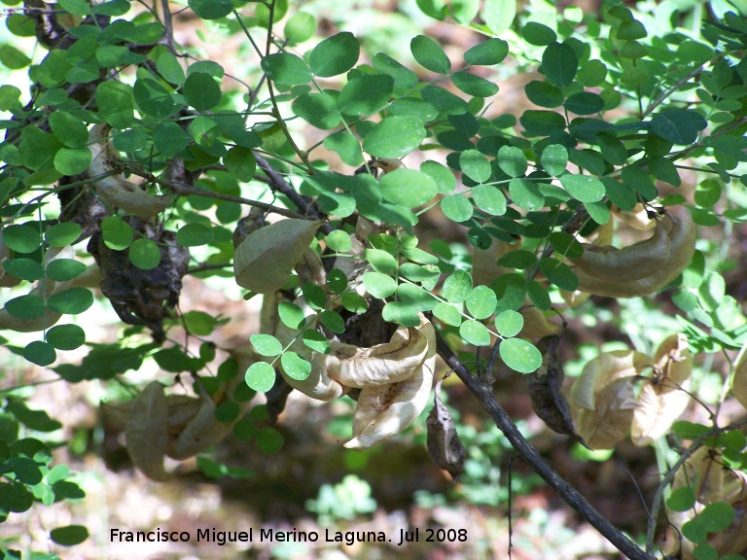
What distance is the green leaf at x=394, y=137 from the camera at? Use m. Just the number.
0.42
What distance is pixel x=275, y=252 from the camera at? Use m. Just the number.
0.44
What distance is the brown seed pod at x=117, y=182 from the camera at? Use m. Just the number.
0.48
What distance is the thin branch at x=210, y=193 from the camera at? Use m. Just the number.
0.46
What distance is the dried seed pod at x=663, y=392 from the camera at? Use m. Just the number.
0.58
What distance is the papery seed pod at x=382, y=358 from the camera at? Use m. Just the number.
0.47
The branch at x=291, y=192 is how far from the camera? Use m. Just the number.
0.51
